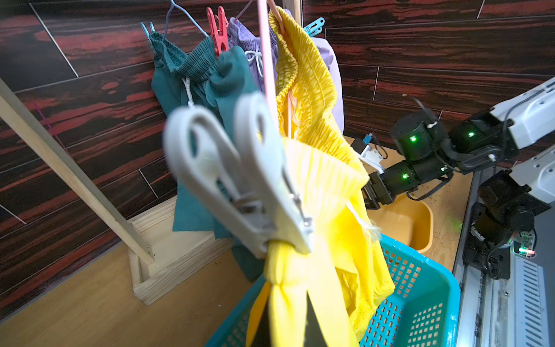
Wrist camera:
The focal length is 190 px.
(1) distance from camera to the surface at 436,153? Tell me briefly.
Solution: Roughly 12.2 inches from the viewpoint.
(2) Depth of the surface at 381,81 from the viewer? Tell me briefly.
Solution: The surface at 381,81 sits about 27.7 inches away.
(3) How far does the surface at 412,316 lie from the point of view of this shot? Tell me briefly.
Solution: About 13.3 inches.
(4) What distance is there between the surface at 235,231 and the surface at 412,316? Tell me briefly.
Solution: That's roughly 16.3 inches.
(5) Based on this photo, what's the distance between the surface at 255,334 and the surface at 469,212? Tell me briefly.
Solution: It comes to 26.1 inches.
